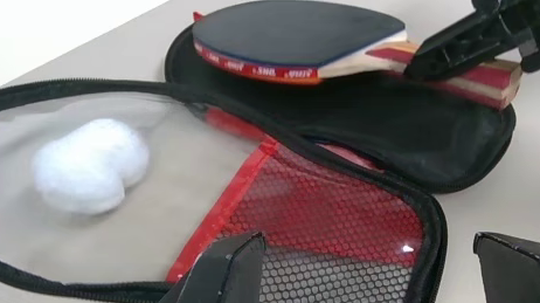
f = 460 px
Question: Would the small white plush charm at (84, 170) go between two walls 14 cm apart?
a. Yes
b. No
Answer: a

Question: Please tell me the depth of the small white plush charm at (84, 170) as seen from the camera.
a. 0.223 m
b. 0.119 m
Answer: a

